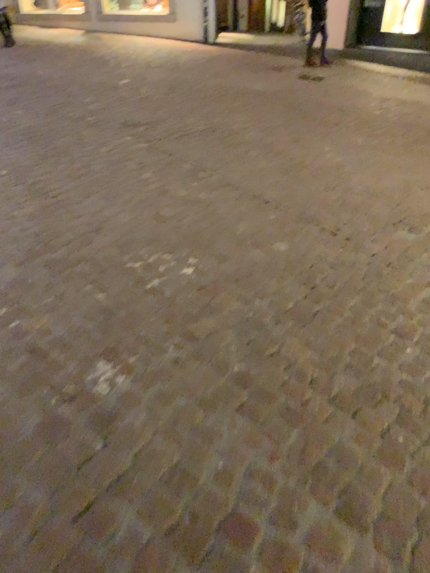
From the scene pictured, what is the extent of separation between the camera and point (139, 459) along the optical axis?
1460 millimetres

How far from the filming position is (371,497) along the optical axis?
4.67 ft

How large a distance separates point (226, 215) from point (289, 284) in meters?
0.90

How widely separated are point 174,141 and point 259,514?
12.7 feet

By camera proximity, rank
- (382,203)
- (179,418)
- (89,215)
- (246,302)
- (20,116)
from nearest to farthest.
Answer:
(179,418), (246,302), (89,215), (382,203), (20,116)

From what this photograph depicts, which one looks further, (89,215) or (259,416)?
(89,215)

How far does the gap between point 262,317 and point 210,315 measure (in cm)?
24

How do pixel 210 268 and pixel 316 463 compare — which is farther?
pixel 210 268

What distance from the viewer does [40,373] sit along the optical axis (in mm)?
1744

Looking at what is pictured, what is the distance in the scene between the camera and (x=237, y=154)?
4.43m

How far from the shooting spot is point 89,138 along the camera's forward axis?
4.39 metres

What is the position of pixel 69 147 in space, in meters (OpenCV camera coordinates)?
(-1.26, -1.15, 4.11)

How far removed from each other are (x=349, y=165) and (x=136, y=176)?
212 centimetres

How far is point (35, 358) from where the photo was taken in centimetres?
181

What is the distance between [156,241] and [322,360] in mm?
1249

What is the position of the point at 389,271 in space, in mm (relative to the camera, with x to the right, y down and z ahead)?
(1026, -55, 2760)

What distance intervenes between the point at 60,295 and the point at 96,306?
0.19 metres

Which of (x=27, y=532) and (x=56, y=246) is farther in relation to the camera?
(x=56, y=246)

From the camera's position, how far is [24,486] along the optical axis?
4.42ft

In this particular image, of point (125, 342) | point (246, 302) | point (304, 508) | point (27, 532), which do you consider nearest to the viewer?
point (27, 532)

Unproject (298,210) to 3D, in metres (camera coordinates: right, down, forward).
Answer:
(0.61, -0.51, 3.43)

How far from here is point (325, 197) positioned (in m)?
3.74

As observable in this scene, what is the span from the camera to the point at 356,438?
1614mm
